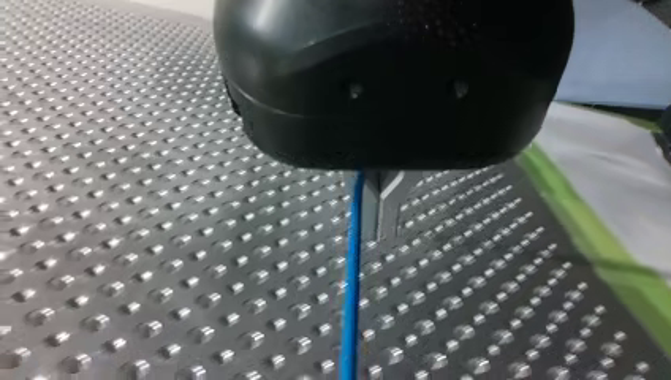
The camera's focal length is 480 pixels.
**Question:** How big is the depth gap between point (608, 53) and point (632, 130)? A rough figure will do. Reply in plain English.
**Answer:** In this image, point (608, 53) is behind point (632, 130) by roughly 0.17 m.

**Question:** How far is point (608, 53) located from point (602, 216)? A rough figure will do. Reply in plain English.
**Answer:** Measured in 3D, the distance from point (608, 53) to point (602, 216) is 0.62 m.

**Question:** camera to point (3, 345) distance pls
A rough figure will do. Reply in plain English.
**Answer:** Along the camera's viewing axis, point (3, 345) is 0.17 m out.

**Question:** Which is closest to the camera between point (602, 216) and point (464, 338)? Reply in plain English.
**Answer:** Looking at point (602, 216) and point (464, 338), the camera sits closer to point (464, 338).

**Question:** What's the length of the vector from point (632, 130) to point (464, 338)? A rough figure will do. Reply in plain English.
**Answer:** distance from point (632, 130) to point (464, 338) is roughly 0.63 m

